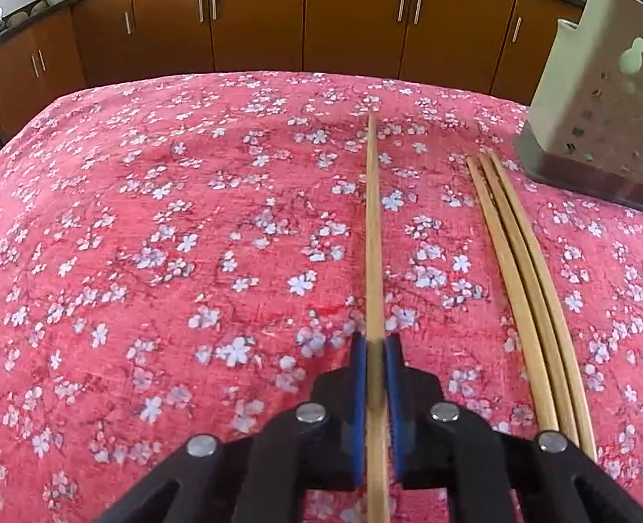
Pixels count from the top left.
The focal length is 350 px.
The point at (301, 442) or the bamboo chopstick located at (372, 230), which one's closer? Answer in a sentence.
From the camera's viewpoint, the closer of the bamboo chopstick located at (372, 230) and the point at (301, 442) is the point at (301, 442).
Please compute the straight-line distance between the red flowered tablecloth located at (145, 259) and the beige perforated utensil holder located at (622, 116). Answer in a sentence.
Going straight from the red flowered tablecloth located at (145, 259) to the beige perforated utensil holder located at (622, 116) covers 28.1 centimeters.
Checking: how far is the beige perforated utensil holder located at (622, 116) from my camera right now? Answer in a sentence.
Judging by eye, the beige perforated utensil holder located at (622, 116) is 14.1 centimeters from the camera.
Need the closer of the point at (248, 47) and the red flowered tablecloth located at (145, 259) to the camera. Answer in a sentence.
Out of the point at (248, 47) and the red flowered tablecloth located at (145, 259), closest to the camera is the red flowered tablecloth located at (145, 259).
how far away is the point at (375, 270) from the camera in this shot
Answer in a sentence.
The distance between the lens and the point at (375, 270) is 14.4 centimeters.
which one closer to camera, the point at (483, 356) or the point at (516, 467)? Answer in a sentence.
Of the point at (483, 356) and the point at (516, 467), the lower depth value goes to the point at (516, 467).
